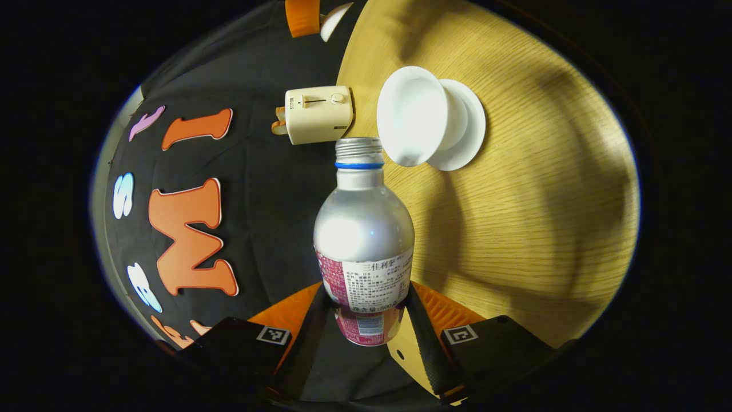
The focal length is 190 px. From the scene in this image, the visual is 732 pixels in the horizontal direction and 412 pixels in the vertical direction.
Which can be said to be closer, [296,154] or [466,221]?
[466,221]

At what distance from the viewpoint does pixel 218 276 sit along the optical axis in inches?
13.21

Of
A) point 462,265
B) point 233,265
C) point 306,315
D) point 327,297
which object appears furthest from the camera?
point 233,265

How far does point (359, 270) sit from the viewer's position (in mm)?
89

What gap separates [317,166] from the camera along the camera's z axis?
21.42 inches

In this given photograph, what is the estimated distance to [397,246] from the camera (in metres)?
0.09

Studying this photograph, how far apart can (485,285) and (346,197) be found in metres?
0.16

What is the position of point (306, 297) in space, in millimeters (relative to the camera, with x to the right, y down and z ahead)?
(-41, 70, 110)

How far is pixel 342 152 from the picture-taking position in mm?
89

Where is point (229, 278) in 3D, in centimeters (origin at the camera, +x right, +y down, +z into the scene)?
(-35.5, 20.7, 34.9)

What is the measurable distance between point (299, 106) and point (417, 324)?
0.45 metres

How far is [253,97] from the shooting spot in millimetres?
395

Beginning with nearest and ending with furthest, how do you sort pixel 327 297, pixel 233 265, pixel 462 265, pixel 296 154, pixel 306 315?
pixel 306 315, pixel 327 297, pixel 462 265, pixel 233 265, pixel 296 154

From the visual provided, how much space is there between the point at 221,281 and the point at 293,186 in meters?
0.38

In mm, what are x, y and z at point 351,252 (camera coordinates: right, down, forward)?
(-6, 24, 86)

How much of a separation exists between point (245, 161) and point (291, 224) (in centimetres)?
26.7

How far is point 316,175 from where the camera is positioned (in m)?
0.55

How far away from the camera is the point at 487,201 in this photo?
134mm

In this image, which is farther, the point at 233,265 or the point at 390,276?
the point at 233,265

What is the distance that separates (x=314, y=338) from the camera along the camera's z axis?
0.08 metres

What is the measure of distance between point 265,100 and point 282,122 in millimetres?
154

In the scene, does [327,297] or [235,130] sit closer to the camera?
[327,297]

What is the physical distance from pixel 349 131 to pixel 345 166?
0.43 metres
